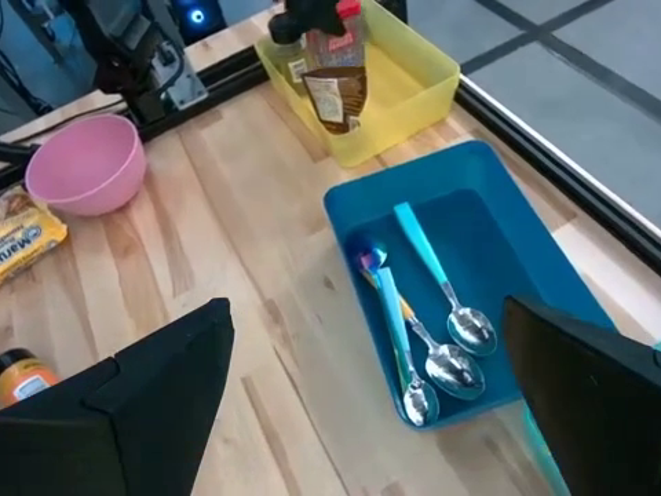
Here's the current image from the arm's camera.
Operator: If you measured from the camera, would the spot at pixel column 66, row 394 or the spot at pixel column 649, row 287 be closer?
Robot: The spot at pixel column 66, row 394, I think.
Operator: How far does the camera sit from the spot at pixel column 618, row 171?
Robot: Maybe 147.7 cm.
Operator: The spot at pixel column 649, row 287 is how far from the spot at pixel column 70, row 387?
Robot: Estimated: 49.7 cm.
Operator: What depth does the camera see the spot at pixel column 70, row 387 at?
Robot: Estimated at 6.5 cm.
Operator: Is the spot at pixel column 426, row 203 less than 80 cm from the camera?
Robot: yes
